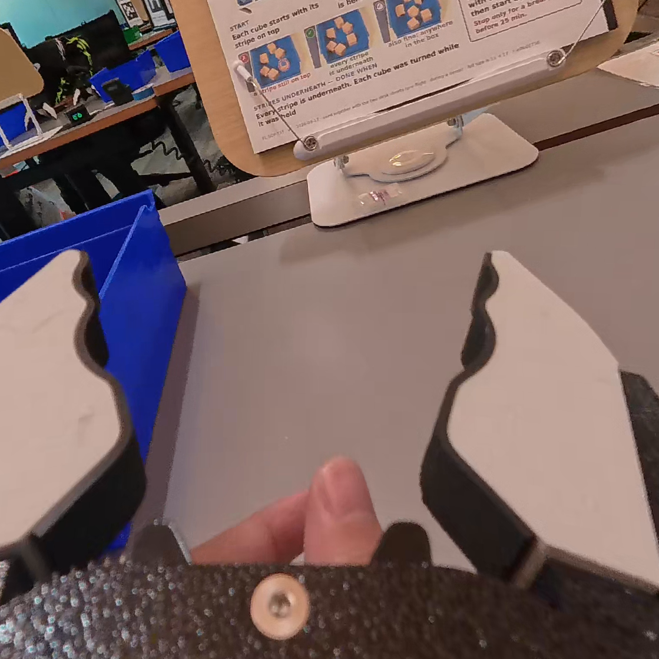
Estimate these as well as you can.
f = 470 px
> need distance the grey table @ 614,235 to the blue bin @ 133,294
Approximately 34.4 centimetres.
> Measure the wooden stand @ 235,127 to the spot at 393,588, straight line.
Approximately 38.9 centimetres.
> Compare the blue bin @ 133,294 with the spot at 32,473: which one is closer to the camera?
The spot at 32,473 is in front.
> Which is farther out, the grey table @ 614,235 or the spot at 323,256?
The spot at 323,256 sits farther back.
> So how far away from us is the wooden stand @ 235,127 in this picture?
I'd estimate 37.7 centimetres.
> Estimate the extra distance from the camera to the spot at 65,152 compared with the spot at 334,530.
155.1 centimetres more distance.
